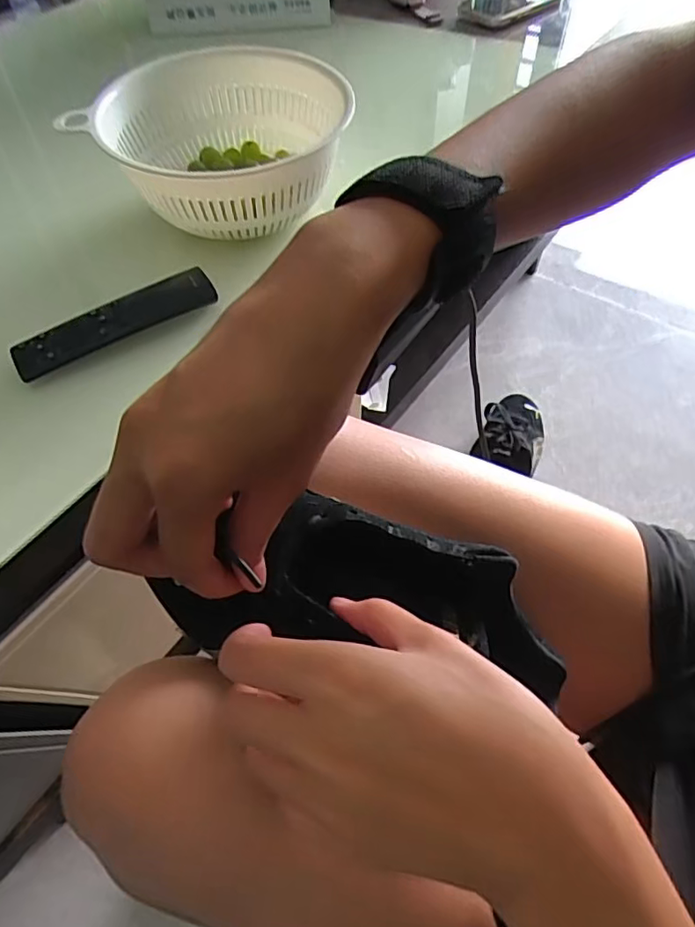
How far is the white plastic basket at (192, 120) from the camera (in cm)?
47.6
